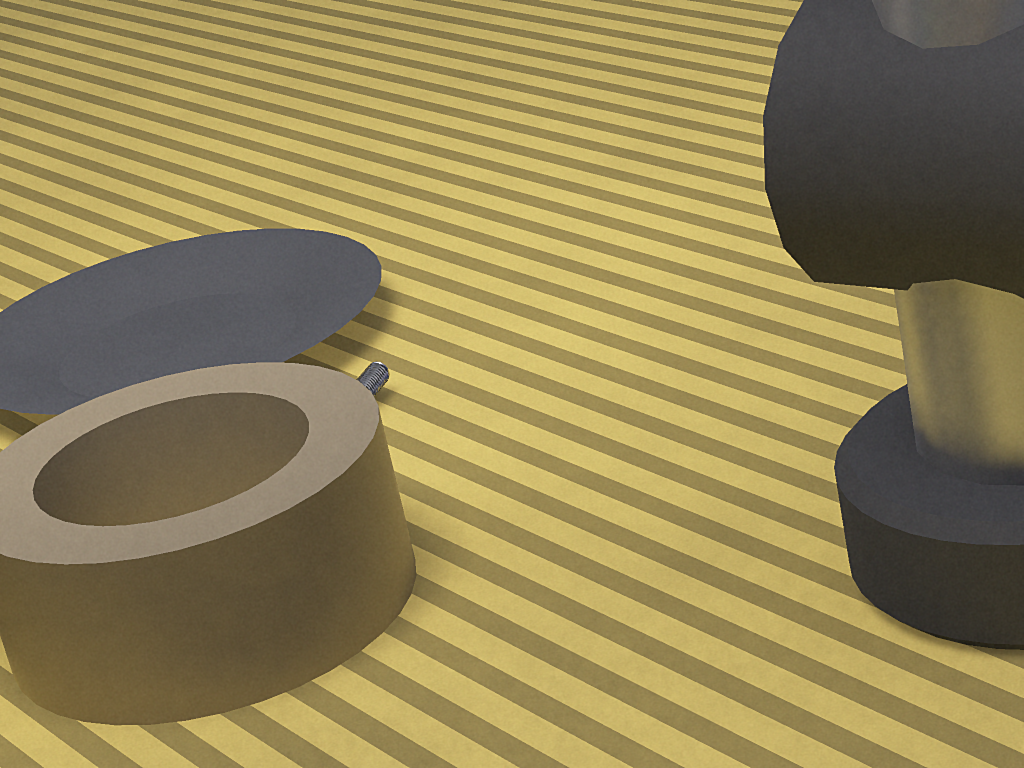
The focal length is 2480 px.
### How much greater is the camera distance to the point at (68,210) than to the plate located at (180,313)?
[a] 14.5cm [b] 7.5cm [c] 28.0cm
a

### How far does the point at (4,347) sit from the plate located at (180,313)?
[a] 10.9cm [b] 6.3cm
b

### What's the distance to the point at (234,223) from the camera position?
[a] 289.7cm [b] 168.0cm [c] 97.4cm
c

### How far does the point at (362,139) lie from the point of view of this shot?
[a] 50.0cm [b] 103.9cm [c] 24.1cm
b

### How far away does the point at (259,137) sit from the point where this was shot?
[a] 107.0cm [b] 199.2cm
a

### How far is the point at (955,495) from me, looking through this camera?
[a] 25.5cm [b] 38.7cm [c] 58.9cm
c

